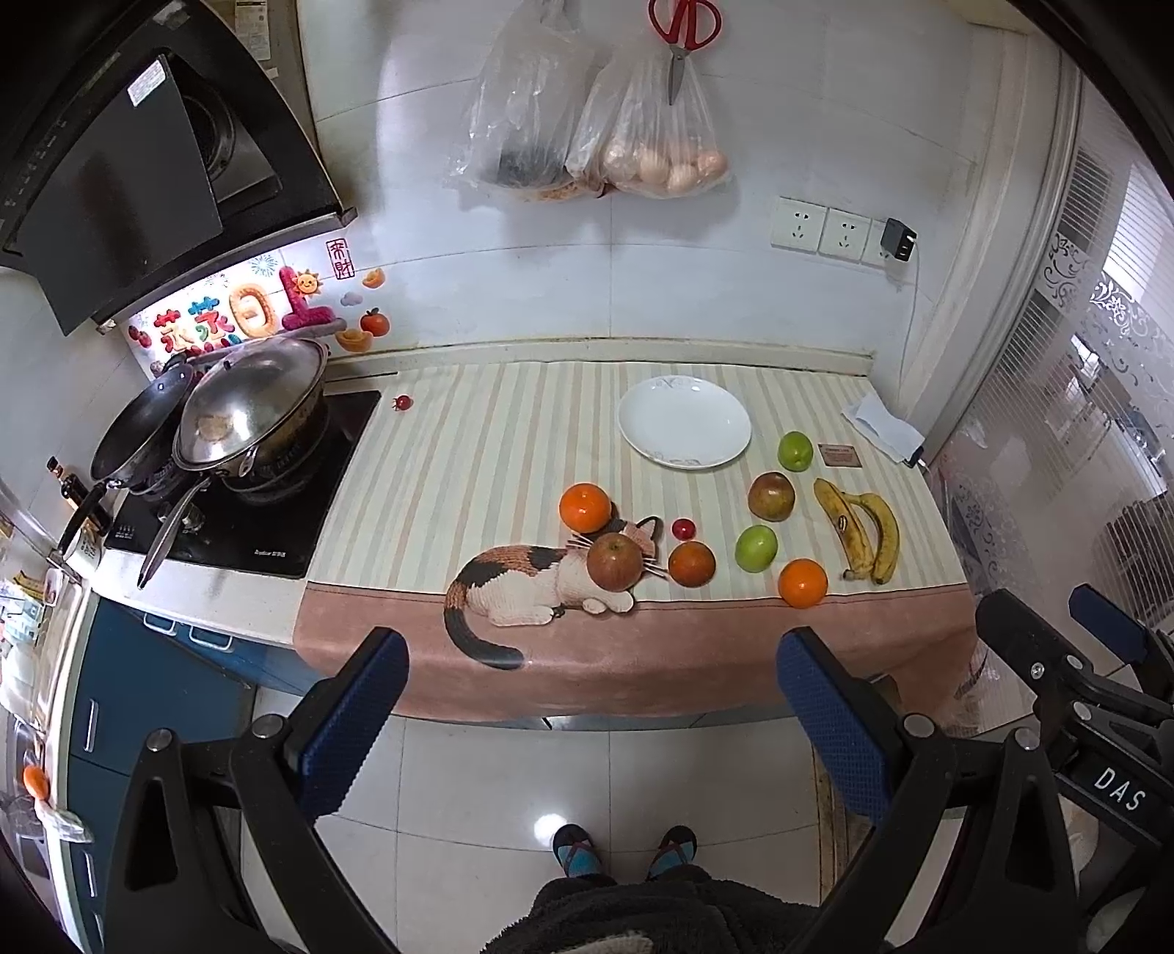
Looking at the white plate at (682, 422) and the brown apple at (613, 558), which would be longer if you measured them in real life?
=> The white plate
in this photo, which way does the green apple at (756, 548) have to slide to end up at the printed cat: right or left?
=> Left
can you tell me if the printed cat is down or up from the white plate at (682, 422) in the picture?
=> Down
